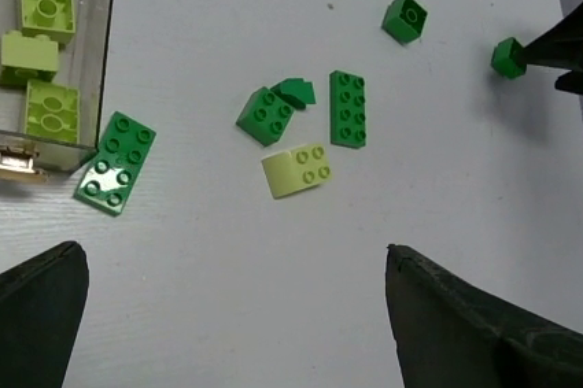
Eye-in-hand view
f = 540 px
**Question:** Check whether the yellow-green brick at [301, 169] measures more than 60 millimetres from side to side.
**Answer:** no

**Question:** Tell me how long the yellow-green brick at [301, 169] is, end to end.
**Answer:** 50 millimetres

